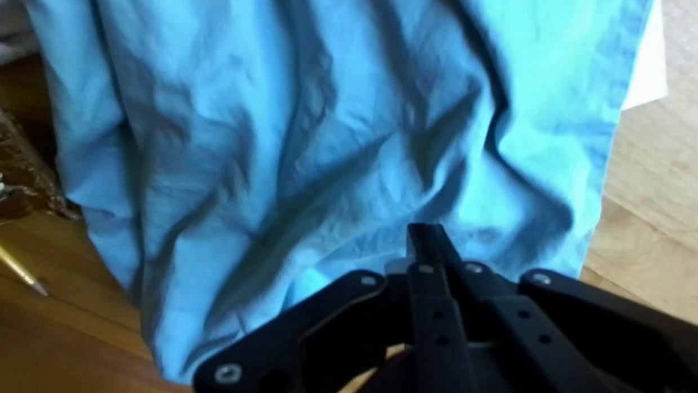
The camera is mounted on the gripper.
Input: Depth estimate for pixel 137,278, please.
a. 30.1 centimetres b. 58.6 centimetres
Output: a
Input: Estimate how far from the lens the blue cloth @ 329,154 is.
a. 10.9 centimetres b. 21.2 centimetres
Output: b
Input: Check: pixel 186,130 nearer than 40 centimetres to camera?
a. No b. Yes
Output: b
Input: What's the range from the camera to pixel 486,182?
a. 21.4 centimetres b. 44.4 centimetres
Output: a
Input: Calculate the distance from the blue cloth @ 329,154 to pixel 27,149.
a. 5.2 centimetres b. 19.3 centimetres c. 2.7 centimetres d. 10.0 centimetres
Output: b
